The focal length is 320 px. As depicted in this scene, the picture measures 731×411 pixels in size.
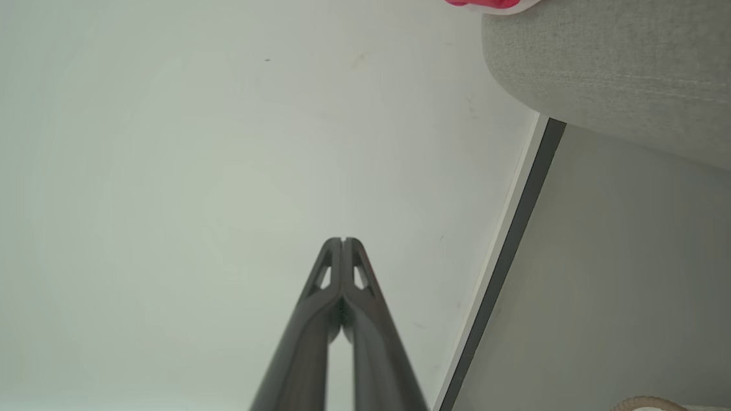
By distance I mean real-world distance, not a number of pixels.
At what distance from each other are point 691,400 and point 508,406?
17.13 inches

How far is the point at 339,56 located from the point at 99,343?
0.932 meters

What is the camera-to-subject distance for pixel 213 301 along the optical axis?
0.746 m

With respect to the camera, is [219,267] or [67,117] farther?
[219,267]

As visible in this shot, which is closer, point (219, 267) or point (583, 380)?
point (583, 380)

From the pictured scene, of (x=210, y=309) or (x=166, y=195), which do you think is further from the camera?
(x=210, y=309)

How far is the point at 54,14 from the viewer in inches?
18.93

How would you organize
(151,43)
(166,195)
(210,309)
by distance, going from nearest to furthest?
(151,43)
(166,195)
(210,309)

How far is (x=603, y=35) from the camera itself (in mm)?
198

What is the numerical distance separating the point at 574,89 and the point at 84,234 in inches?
34.44

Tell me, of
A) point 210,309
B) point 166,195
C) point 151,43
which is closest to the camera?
point 151,43

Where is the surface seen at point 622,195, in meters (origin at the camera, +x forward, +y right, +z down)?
(0.539, 0.424, -0.017)

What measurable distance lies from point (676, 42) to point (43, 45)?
0.798m

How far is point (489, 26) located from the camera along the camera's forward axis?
0.333 m

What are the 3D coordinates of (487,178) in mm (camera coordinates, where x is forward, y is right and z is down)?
(694, 256, -56)

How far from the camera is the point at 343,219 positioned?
694 millimetres

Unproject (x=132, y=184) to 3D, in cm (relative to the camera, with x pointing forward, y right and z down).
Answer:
(60.8, -47.1, -4.3)

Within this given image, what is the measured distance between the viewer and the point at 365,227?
0.707 m

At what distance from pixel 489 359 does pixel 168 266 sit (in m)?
0.848

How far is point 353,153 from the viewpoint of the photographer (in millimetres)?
636

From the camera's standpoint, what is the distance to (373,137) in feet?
2.060

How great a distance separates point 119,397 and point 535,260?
1.214 metres

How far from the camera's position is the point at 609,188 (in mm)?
562
